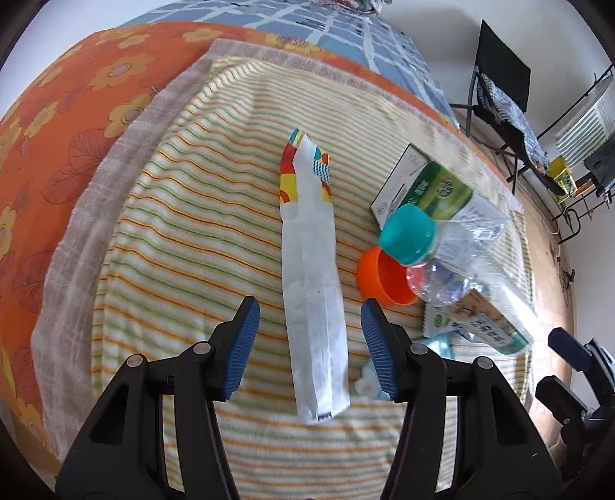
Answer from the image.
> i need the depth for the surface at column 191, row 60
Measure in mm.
212 mm
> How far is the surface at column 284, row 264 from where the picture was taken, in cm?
14.5 cm
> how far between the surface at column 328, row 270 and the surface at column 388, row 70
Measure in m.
0.550 m
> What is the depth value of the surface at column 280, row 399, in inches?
4.6 in
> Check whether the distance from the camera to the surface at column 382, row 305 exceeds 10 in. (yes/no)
no
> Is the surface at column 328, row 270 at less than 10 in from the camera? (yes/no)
yes
